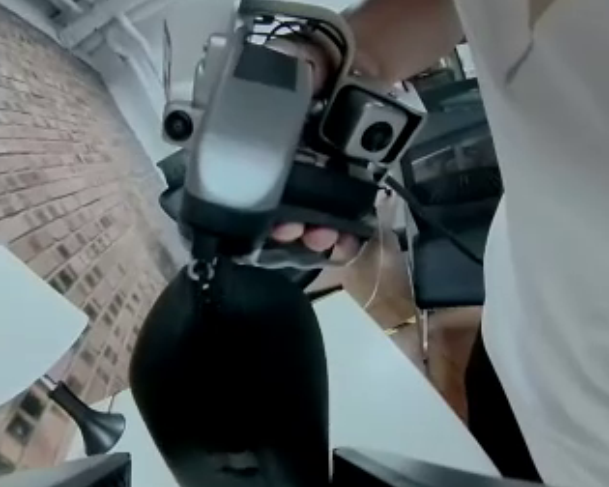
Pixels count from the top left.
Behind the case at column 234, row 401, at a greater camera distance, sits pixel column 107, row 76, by 220 centimetres.
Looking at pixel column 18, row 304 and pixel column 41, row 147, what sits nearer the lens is pixel column 18, row 304.
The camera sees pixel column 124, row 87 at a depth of 235 centimetres.
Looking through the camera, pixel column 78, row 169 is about 98 centimetres away.
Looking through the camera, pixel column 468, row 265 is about 101 centimetres away.
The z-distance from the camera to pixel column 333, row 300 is 52 centimetres.
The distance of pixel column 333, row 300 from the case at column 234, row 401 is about 48 centimetres.
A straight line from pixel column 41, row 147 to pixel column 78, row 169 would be 22 centimetres long.
